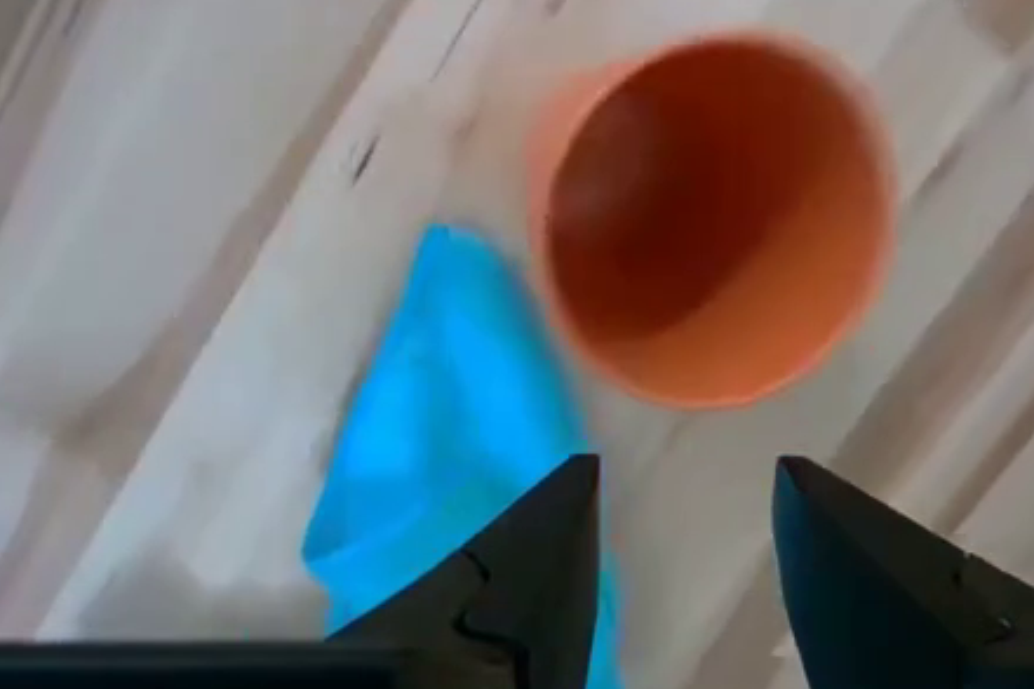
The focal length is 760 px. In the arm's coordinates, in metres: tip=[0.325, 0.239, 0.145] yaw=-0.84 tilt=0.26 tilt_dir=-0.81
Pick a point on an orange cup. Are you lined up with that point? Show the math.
Orange cup: pixel (710, 179)
Spot straight below the gripper: (611, 367)
Offset right in the picture ≈ 0.050 m
Offset up in the picture ≈ 0.029 m
Picture right, in the arm's axes = (cos(yaw), sin(yaw)) = (cos(-0.84), sin(-0.84)) = (0.667, -0.745)
Picture up, in the arm's axes = (-sin(yaw), cos(yaw)) = (0.745, 0.667)
Move = offset right × picture right + offset up × picture up = 0.050 × (0.667, -0.745) + 0.029 × (0.745, 0.667) = (0.055, -0.018) m
Goal = tip + move = (0.325, 0.239) + (0.055, -0.018) = (0.380, 0.221) m
Length of the move = √(0.055² + (-0.018)²) = 0.058 m
Lined up (within 0.02 m)? 0.058 ≥ 0.02, so no
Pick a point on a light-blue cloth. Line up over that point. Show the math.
Light-blue cloth: pixel (466, 424)
Spot straight below the gripper: (611, 367)
Offset right in the picture ≈ -0.029 m
Offset up in the picture ≈ -0.045 m
Picture right, in the arm's axes = (cos(yaw), sin(yaw)) = (cos(-0.84), sin(-0.84)) = (0.667, -0.745)
Picture up, in the arm's axes = (-sin(yaw), cos(yaw)) = (0.745, 0.667)
Move = offset right × picture right + offset up × picture up = -0.029 × (0.667, -0.745) + (-0.045) × (0.745, 0.667) = (-0.053, -0.008) m
Goal = tip + move = (0.325, 0.239) + (-0.053, -0.008) = (0.272, 0.231) m
Length of the move = √((-0.053)² + (-0.008)²) = 0.054 m
Lined up before moving (within 0.02 m)? 0.054 ≥ 0.02, so no
